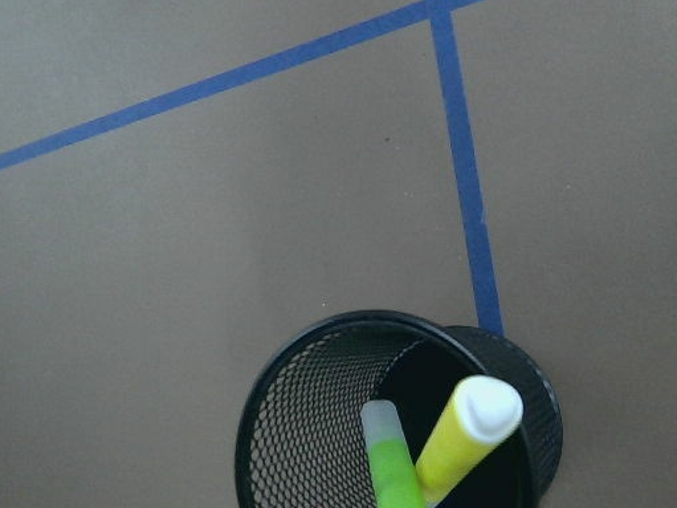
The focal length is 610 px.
How far back from the lens is the yellow pen near [468, 438]? Answer in cm. No need to be exact.
Answer:
That's 13 centimeters.
I'd like to know which is nearer the camera: the point at [578, 425] or the point at [131, 434].
Answer:
The point at [578, 425] is nearer.
Of the point at [346, 72] and the cup near [288, 476], is the latter farther from the camera?
Answer:
no
how far away is the point at [176, 252] from the camera in this shot
Answer in cm. No need to be exact.
Answer:
Approximately 33 centimeters.
I'm trying to tell which is farther from the camera, the point at [653, 321] or the point at [351, 131].
Answer:
the point at [351, 131]
Measure the point at [131, 434] to the cup near [288, 476], straight line. Answer in cm. No need to be exact.
Answer:
Roughly 15 centimeters.
please estimate depth for the point at [644, 203]
Answer in cm. No need to be exact.
Answer:
It's 23 centimeters away.
How much distance lies between the point at [644, 203] and the yellow pen near [468, 438], point to point? Answer in cm. No need to be exact.
Answer:
15 centimeters or so.
